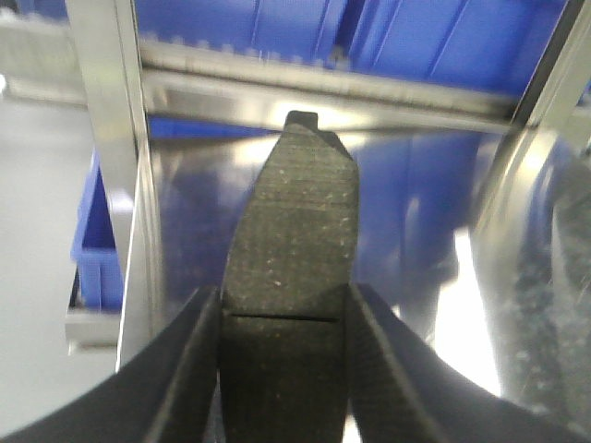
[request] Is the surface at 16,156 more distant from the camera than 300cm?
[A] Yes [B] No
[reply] [B] No
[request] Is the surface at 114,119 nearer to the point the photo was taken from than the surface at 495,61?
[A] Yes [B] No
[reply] [A] Yes
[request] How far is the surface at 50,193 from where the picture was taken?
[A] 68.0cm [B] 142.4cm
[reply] [B] 142.4cm
